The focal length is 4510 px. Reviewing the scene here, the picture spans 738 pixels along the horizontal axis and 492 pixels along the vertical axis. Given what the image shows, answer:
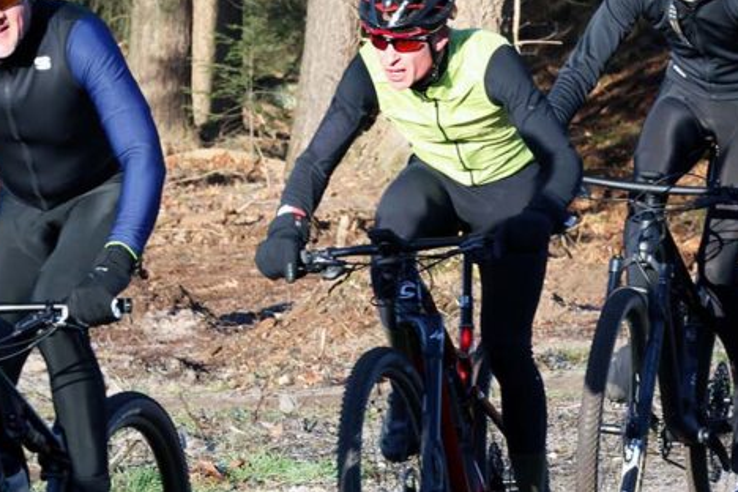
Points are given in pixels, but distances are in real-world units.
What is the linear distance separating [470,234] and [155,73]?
3860cm

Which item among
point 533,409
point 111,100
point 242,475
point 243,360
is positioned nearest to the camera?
point 111,100

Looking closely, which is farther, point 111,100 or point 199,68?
point 199,68

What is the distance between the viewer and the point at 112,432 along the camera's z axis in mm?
12692

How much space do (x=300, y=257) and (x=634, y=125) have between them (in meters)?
45.8

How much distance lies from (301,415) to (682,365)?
26.5ft

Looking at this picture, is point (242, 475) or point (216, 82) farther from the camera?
point (216, 82)

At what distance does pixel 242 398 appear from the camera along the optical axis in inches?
1065

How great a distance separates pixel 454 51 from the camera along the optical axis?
1456 centimetres

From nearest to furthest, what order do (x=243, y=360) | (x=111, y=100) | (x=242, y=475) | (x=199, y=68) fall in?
(x=111, y=100) < (x=242, y=475) < (x=243, y=360) < (x=199, y=68)

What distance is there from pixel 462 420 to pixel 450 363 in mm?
237

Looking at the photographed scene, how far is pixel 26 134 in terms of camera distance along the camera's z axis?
41.8 feet

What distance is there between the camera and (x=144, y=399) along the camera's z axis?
42.9 ft

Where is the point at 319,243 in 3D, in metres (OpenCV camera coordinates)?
(-0.36, -0.02, 32.54)

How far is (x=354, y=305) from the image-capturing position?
30373mm

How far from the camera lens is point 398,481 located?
1419 cm

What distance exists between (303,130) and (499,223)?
2764 cm

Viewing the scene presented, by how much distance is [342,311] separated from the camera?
30.3 metres

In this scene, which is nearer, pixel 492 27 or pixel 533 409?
pixel 533 409

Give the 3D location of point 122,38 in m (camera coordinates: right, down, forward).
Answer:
(-3.17, -2.66, 57.99)

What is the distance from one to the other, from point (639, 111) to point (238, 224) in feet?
63.3

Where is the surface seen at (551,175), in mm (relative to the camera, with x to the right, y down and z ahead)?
(570, -220, 14120)

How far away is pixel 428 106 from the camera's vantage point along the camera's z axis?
14530 millimetres
